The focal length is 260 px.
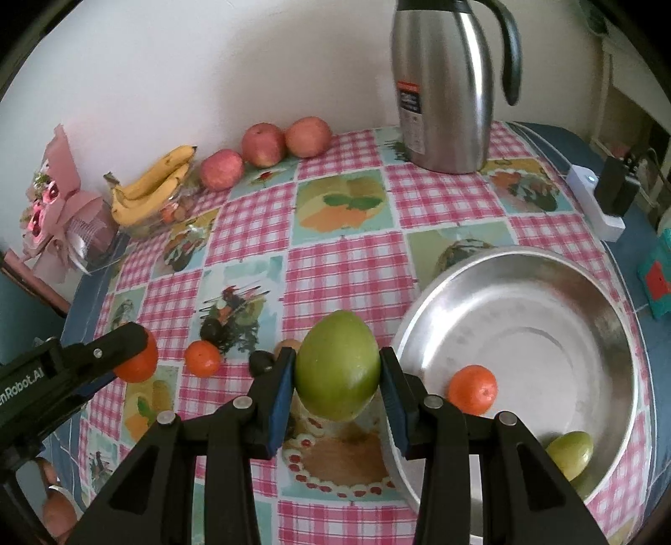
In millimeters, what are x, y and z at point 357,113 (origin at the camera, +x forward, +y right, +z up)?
(357, 39, 293)

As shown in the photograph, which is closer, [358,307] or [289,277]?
[358,307]

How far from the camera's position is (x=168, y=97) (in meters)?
0.284

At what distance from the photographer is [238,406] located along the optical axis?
0.244 ft

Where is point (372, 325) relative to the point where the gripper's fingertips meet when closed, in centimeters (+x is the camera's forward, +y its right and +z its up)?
(8.2, 3.1, 0.5)

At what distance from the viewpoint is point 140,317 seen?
0.967 ft

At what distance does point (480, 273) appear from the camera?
0.181m

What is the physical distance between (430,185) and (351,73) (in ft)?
0.765

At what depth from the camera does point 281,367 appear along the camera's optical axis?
101 millimetres

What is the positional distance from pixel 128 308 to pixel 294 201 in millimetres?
313

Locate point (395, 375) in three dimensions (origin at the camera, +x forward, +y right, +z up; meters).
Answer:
(0.095, 0.024, -0.034)

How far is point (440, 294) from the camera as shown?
0.586 feet

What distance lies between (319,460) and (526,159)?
443mm

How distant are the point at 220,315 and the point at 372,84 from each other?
40.4cm

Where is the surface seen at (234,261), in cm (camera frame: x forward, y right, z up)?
(29.1, -12.0, 3.3)

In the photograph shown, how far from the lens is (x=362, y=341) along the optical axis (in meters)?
0.108

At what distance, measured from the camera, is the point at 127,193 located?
346mm

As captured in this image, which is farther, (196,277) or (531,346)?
(196,277)

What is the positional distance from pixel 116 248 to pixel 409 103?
64.9 cm

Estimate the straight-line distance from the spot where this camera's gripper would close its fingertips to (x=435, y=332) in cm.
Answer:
9.5

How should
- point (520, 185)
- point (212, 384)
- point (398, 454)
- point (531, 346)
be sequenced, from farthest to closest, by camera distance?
point (520, 185)
point (212, 384)
point (531, 346)
point (398, 454)

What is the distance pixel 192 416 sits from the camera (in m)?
0.205

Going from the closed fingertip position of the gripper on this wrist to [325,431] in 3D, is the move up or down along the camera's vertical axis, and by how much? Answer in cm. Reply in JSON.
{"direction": "down", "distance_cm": 7.4}

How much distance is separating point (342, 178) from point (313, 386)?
28.1 cm

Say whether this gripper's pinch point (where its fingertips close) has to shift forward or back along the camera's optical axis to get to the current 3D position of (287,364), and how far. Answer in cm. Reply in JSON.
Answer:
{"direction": "back", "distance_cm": 2.5}

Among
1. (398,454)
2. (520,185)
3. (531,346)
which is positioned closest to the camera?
(398,454)

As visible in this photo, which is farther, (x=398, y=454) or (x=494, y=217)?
(x=494, y=217)
